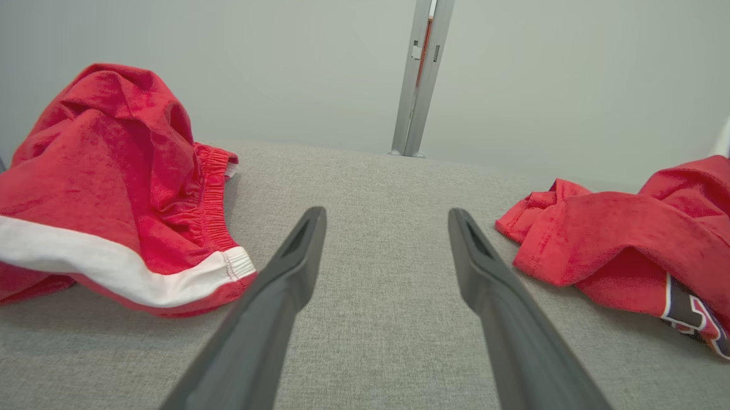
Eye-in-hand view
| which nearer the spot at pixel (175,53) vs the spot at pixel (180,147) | the spot at pixel (180,147) |
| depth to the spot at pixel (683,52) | 69.6 centimetres |
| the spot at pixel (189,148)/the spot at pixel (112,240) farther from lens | the spot at pixel (189,148) |
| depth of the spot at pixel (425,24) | 64.8 centimetres |
